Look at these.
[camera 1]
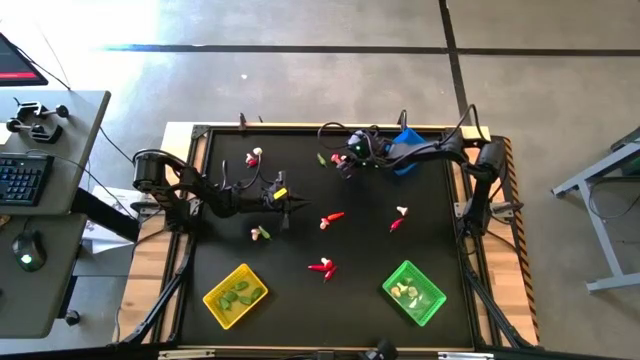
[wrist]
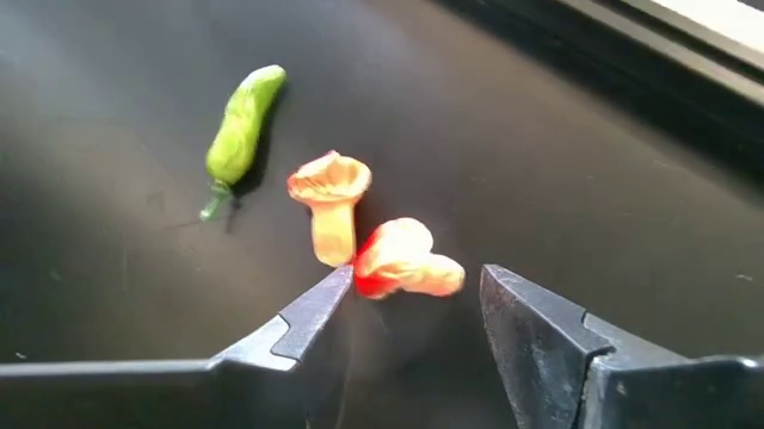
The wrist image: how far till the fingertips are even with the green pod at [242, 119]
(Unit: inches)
2.1 inches or so.

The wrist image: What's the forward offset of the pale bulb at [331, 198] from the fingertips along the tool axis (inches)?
0.9 inches forward.

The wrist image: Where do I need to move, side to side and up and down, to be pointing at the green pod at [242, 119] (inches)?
2.6 inches to the left and 1.5 inches up, then it's aligned.

